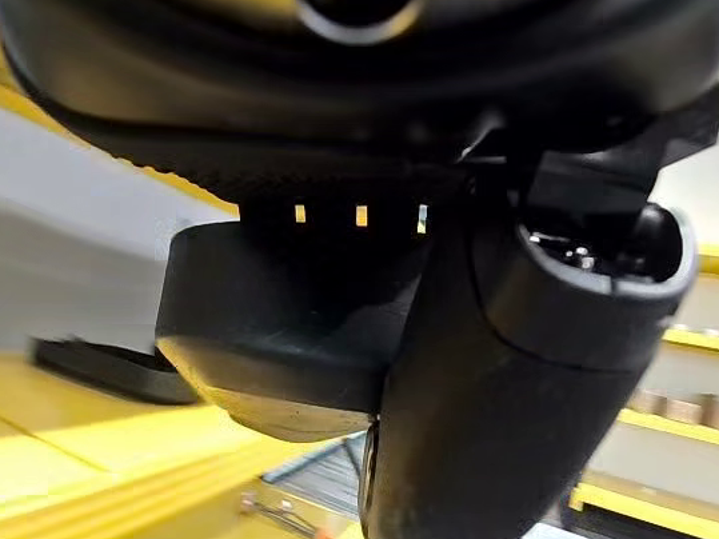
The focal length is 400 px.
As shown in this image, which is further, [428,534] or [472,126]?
[428,534]

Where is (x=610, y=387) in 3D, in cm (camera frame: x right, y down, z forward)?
(4.4, 2.1, 6.9)

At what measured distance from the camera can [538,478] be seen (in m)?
0.08

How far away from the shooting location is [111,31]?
50 millimetres

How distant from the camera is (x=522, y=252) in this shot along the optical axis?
66 millimetres

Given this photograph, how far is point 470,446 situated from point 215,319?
0.206ft

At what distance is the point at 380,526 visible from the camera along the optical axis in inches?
3.97

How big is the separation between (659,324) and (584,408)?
0.02 metres

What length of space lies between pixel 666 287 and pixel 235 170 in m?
0.07

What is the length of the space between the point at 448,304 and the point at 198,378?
65mm

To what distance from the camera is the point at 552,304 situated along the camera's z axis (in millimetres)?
66

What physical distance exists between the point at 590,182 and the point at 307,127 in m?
0.05

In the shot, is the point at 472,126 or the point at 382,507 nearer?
the point at 472,126

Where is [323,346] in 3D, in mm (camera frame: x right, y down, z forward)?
(-9, 18, 95)

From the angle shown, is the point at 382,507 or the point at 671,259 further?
the point at 382,507

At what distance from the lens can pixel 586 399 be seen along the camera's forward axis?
0.07 metres

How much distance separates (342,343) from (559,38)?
7.1 centimetres

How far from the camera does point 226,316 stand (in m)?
0.09

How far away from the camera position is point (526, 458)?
7.9cm

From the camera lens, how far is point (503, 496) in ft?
0.28

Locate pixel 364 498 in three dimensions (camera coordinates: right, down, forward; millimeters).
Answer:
(1, 61, 106)
